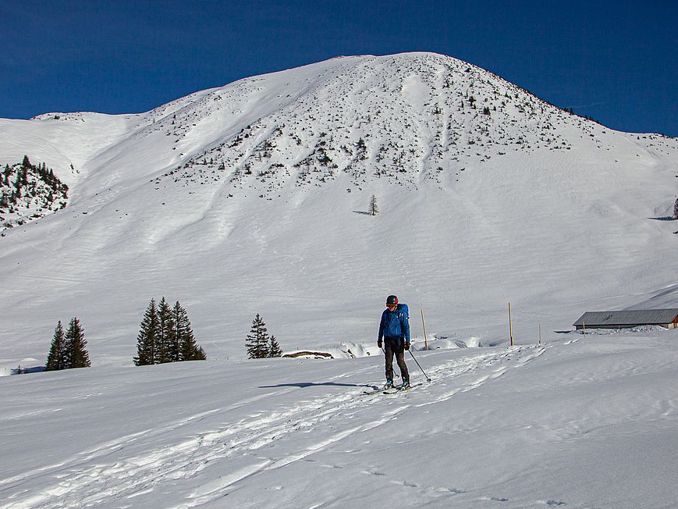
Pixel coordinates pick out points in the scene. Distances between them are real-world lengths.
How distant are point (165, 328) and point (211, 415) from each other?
3318 cm

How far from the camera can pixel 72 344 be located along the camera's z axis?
1508 inches

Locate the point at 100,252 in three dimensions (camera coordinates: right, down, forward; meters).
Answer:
(-36.39, -0.23, 76.54)

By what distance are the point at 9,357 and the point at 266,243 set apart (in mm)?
38585

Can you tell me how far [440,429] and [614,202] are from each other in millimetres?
79308

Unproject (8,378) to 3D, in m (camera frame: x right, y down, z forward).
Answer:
(-12.16, 4.57, 18.47)

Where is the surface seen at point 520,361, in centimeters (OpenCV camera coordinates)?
(503, 297, 1389)

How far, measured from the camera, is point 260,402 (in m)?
10.4

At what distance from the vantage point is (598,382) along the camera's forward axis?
8.84 metres

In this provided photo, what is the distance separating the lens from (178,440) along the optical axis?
7.50 m

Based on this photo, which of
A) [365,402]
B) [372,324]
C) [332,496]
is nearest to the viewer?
[332,496]

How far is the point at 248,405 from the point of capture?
10082mm

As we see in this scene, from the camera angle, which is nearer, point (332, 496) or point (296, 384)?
point (332, 496)

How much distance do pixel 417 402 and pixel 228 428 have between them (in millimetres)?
3496

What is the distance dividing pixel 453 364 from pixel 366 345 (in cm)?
2340

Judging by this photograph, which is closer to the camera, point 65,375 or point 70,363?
point 65,375

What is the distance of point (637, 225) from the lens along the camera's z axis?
220 ft

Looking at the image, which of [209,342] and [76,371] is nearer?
[76,371]

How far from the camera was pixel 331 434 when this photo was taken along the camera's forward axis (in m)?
7.30

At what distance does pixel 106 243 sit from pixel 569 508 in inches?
3335

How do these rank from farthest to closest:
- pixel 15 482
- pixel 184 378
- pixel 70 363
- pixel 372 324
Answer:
pixel 372 324 → pixel 70 363 → pixel 184 378 → pixel 15 482

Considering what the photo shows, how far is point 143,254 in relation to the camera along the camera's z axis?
7482 cm

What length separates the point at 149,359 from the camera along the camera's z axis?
3669cm
